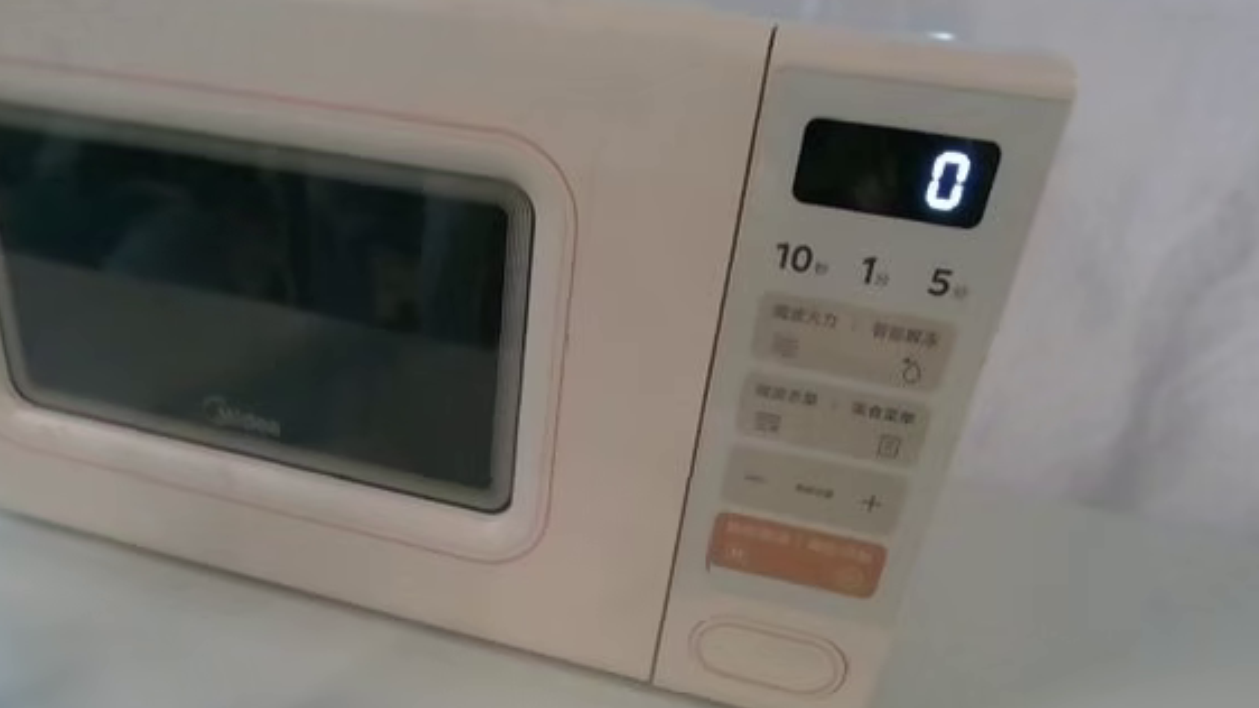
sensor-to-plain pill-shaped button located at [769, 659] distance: 33 cm.
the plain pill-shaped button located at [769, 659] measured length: 6 cm.
